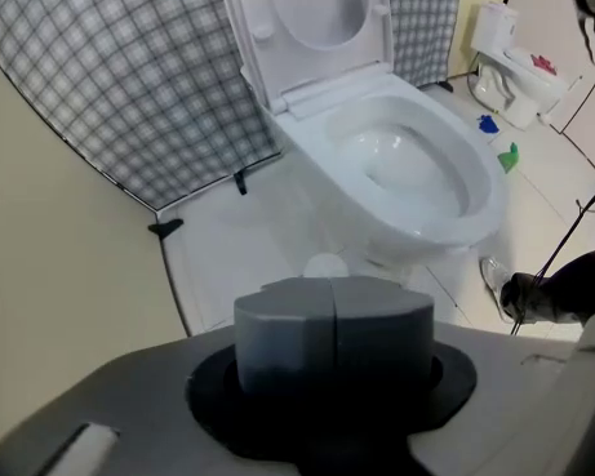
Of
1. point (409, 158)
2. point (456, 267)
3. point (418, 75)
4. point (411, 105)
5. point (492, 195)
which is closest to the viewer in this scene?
point (492, 195)

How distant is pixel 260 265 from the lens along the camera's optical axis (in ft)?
2.354

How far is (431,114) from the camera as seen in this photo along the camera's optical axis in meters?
0.317

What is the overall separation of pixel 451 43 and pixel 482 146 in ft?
3.782

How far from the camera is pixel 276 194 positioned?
0.807 metres

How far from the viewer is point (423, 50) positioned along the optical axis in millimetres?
605

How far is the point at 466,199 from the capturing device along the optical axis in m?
0.311

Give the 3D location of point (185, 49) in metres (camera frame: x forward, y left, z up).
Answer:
(0.368, 0.344, 0.516)

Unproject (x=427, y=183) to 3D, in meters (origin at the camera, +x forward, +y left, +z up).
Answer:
(0.427, -0.339, 0.134)

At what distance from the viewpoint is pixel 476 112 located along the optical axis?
2.411ft

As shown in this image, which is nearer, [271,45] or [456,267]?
[271,45]

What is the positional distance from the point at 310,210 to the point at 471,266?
0.638 m

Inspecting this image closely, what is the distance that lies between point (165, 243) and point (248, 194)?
463mm

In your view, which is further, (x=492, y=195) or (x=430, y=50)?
(x=430, y=50)

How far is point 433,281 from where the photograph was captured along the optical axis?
1.853ft

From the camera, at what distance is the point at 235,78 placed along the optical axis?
498 millimetres

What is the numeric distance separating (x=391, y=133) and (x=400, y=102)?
109mm

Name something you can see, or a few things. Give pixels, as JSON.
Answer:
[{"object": "holder", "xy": [323, 263]}]
